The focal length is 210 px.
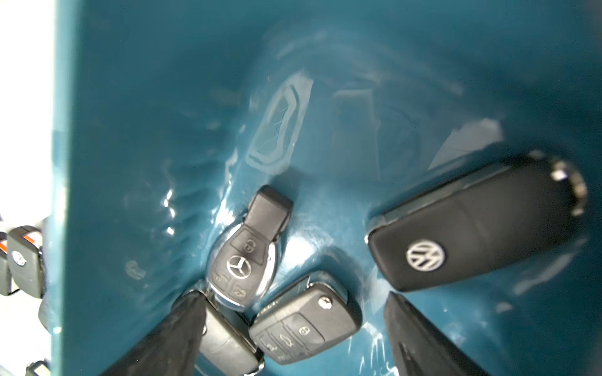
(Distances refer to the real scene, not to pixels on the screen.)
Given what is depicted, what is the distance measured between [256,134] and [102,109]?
0.06 m

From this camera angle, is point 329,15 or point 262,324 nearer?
point 329,15

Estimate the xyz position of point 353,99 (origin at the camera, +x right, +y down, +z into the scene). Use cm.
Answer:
(2.6, -3.5, 8.9)

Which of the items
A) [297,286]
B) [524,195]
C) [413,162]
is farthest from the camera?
[297,286]

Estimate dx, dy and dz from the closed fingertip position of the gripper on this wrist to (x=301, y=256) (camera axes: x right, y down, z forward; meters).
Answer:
(0.004, -0.015, 0.021)

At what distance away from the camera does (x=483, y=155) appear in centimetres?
8.2

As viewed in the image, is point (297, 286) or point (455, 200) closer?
point (455, 200)

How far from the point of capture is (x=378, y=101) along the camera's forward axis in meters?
0.09

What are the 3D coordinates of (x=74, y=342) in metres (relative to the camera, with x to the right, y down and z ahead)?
(-0.082, 0.054, 0.079)

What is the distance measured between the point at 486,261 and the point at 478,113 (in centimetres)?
5.1

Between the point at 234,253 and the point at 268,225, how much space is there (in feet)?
0.08

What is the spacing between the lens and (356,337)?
0.12 metres

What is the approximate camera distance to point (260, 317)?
4.70 inches

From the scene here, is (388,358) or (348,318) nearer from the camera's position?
(348,318)

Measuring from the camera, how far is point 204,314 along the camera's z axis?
0.319ft

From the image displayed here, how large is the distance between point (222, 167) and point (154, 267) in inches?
2.16

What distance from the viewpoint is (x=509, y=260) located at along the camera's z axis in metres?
0.07

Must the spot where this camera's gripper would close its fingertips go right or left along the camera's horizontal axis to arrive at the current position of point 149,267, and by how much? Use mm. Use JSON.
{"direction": "left", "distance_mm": 67}

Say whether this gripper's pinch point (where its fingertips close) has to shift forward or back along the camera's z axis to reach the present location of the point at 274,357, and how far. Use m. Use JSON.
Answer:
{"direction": "forward", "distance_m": 0.029}

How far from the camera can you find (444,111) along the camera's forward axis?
8.1cm

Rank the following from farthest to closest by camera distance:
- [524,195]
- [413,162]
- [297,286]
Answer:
[297,286]
[413,162]
[524,195]

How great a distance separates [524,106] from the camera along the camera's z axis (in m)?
0.07

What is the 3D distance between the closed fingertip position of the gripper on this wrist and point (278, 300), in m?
0.02

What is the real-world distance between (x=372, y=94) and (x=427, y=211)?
48mm

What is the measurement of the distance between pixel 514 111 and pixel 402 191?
0.145ft

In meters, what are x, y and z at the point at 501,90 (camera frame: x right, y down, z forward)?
(0.071, -0.031, 0.072)

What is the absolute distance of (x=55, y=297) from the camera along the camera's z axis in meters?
0.07
